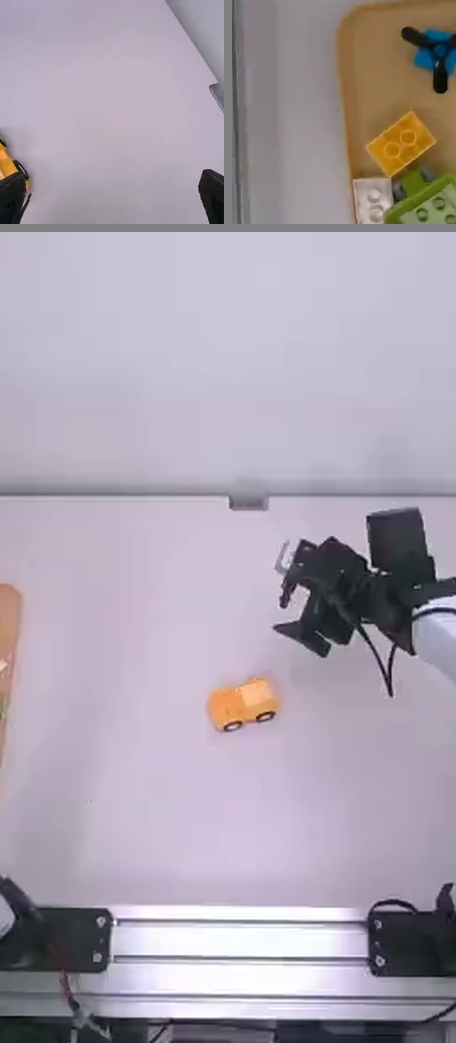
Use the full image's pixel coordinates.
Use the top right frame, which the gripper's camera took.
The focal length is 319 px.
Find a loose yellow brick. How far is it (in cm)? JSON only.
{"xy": [402, 143], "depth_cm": 26.6}
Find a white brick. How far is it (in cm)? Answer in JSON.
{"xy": [374, 214], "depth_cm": 27.0}
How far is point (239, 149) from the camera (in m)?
0.304
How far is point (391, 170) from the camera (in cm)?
26.5
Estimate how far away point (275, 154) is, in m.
0.301
